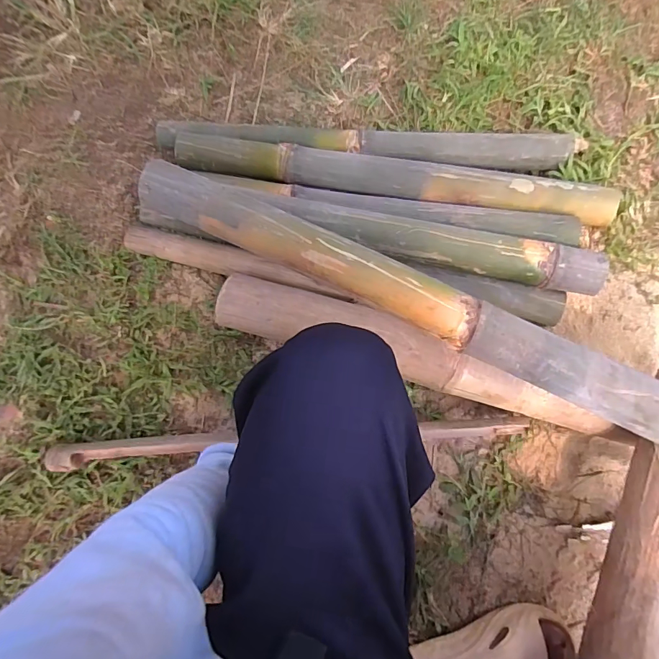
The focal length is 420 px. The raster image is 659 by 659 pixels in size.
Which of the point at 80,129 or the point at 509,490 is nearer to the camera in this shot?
the point at 509,490

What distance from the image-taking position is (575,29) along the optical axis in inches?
28.56

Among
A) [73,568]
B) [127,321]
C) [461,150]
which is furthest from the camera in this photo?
[127,321]

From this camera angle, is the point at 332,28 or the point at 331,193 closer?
the point at 331,193

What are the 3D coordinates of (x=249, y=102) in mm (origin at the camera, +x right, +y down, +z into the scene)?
(-149, -421, 784)

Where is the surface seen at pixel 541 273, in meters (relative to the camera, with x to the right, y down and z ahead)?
(0.294, -0.078, 0.587)

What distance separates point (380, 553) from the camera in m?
0.35

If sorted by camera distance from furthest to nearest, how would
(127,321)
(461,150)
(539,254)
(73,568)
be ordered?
1. (127,321)
2. (461,150)
3. (539,254)
4. (73,568)

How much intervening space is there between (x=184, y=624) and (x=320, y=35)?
0.89 metres

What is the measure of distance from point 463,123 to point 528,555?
686 millimetres

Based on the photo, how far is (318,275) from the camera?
50.5 cm

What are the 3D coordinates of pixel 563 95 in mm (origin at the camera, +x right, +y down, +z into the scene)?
(395, -395, 713)

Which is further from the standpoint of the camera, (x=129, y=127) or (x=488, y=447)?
(x=129, y=127)

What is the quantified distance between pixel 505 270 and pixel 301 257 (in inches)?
11.72

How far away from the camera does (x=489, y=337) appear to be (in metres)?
0.48

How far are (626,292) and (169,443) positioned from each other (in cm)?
75.0

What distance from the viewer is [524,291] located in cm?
62.0

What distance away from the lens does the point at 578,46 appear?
72.3 cm

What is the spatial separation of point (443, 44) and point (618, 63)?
29.5 centimetres

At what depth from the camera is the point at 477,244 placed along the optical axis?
590 millimetres

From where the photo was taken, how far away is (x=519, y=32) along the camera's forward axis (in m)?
0.72

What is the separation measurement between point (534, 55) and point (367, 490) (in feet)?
2.54

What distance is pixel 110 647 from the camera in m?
0.22
